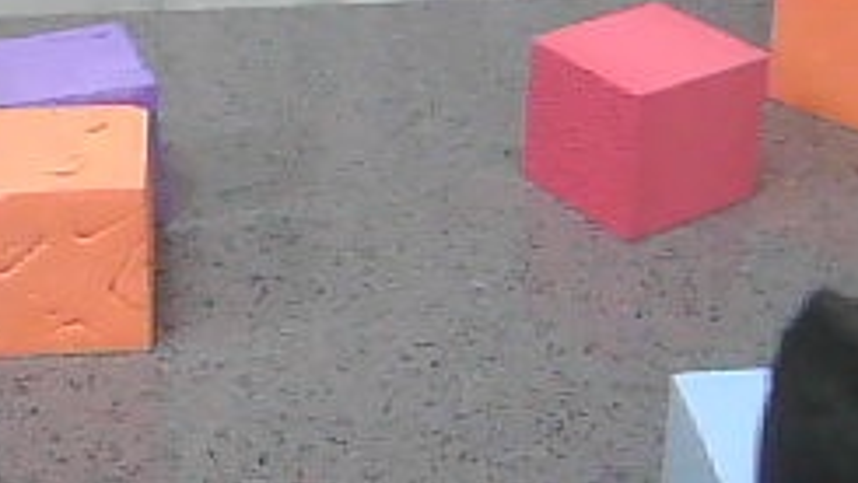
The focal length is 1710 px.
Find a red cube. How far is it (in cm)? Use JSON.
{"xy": [642, 138], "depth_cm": 60.5}
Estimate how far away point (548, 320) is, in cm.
58.1
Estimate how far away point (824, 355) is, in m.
0.104
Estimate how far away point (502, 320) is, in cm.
58.2
